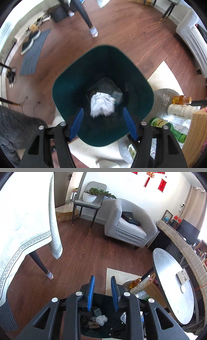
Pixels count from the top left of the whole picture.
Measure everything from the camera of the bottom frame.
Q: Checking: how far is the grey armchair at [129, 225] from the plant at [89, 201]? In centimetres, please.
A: Around 70.4 cm.
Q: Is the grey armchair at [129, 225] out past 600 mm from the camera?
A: yes
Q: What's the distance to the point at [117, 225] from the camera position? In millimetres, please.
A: 995 mm from the camera.
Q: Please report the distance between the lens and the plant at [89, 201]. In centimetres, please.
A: The depth is 103.8 cm.
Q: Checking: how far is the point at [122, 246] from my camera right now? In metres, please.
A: Estimated at 1.272 m.
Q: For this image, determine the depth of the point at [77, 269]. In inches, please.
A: 28.9 in.
